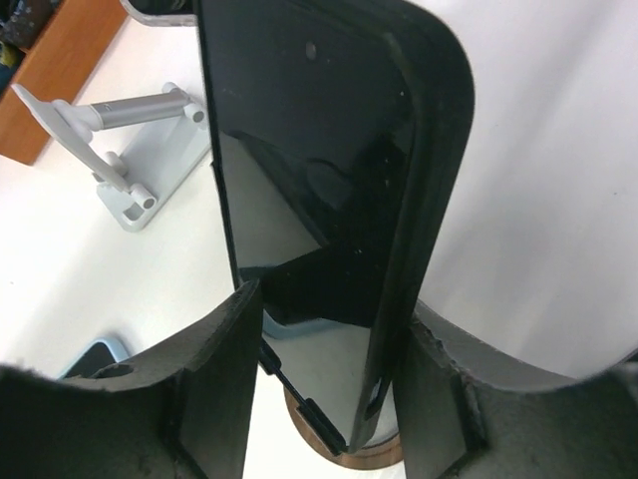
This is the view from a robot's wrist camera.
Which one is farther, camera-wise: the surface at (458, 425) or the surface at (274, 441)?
The surface at (274, 441)

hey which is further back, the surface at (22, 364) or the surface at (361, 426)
The surface at (22, 364)

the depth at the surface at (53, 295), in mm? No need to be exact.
351 millimetres

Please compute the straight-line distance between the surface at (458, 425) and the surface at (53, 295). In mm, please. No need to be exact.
372 millimetres

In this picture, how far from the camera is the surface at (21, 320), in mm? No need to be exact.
358 millimetres

